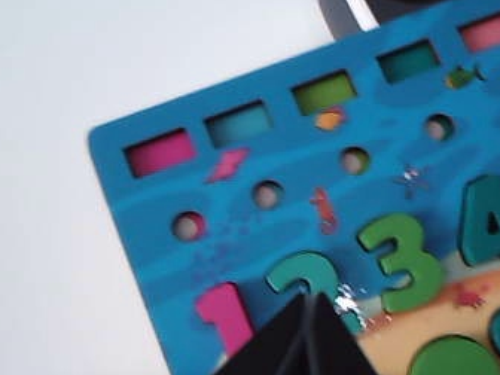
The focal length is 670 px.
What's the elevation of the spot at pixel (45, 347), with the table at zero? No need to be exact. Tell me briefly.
The spot at pixel (45, 347) is 0 cm above the table.
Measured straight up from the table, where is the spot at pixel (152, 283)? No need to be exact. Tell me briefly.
Measured up from the table, the spot at pixel (152, 283) is at 3 cm.
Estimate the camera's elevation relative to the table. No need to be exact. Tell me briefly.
The camera is 26 cm above the table.
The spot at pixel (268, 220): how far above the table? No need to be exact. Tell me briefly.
The spot at pixel (268, 220) is 3 cm above the table.
